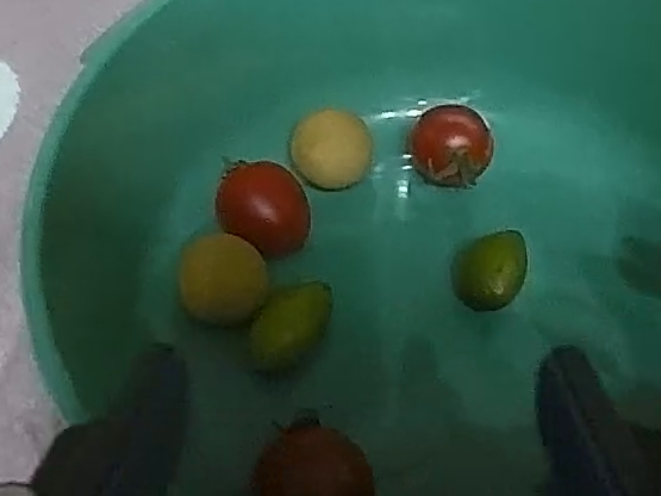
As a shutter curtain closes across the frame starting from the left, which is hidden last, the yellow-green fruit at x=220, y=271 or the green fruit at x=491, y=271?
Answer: the green fruit
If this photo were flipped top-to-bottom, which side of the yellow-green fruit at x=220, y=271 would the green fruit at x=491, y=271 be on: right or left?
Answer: right
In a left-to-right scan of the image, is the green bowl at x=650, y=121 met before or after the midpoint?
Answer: after
